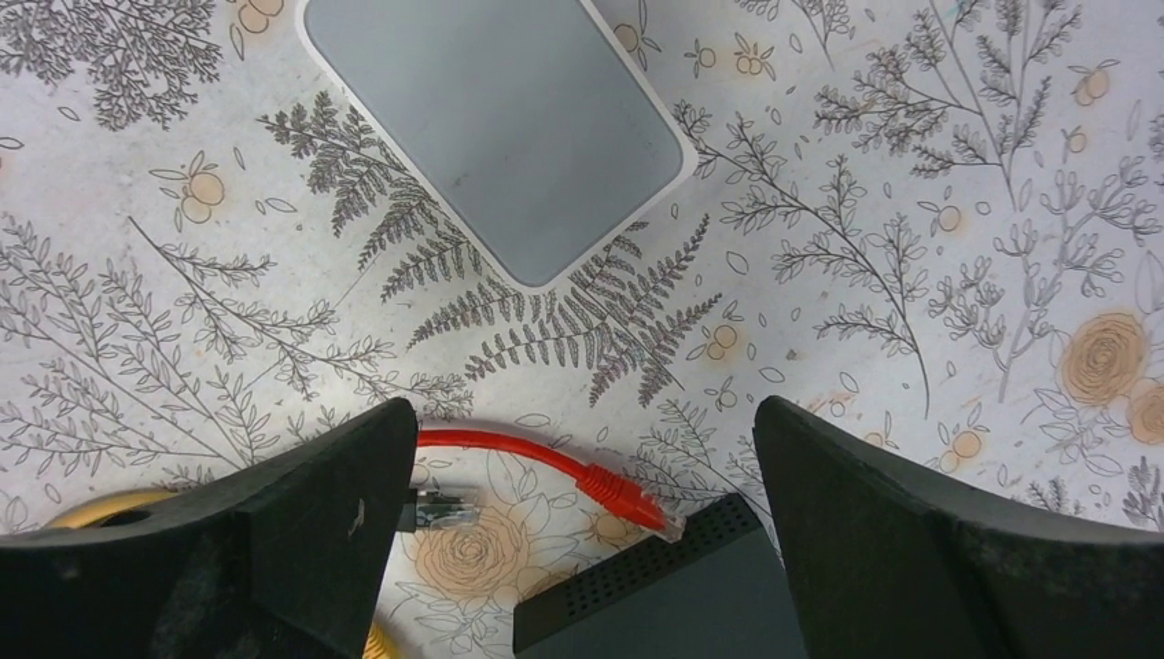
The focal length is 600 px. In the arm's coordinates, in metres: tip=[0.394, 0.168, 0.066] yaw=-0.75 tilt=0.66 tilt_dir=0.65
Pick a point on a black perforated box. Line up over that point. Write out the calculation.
Black perforated box: at (681, 600)
Going straight down, the gripper lands at: (564, 350)
Error right in the picture ~ 0.038 m
Error up in the picture ~ -0.088 m
Picture right, in the arm's axes = (cos(yaw), sin(yaw)) = (cos(-0.75), sin(-0.75)) = (0.732, -0.682)
Picture up, in the arm's axes = (-sin(yaw), cos(yaw)) = (0.682, 0.732)
Move = error right * picture right + error up * picture up = 0.038 * (0.732, -0.682) + (-0.088) * (0.682, 0.732) = (-0.032, -0.090) m
Target = tip + move = (0.394, 0.168) + (-0.032, -0.090) = (0.362, 0.078) m
Length of the move = sqrt((-0.032)**2 + (-0.090)**2) = 0.096 m
Lined up to begin with (within 0.02 m)? 0.096 >= 0.02, so no
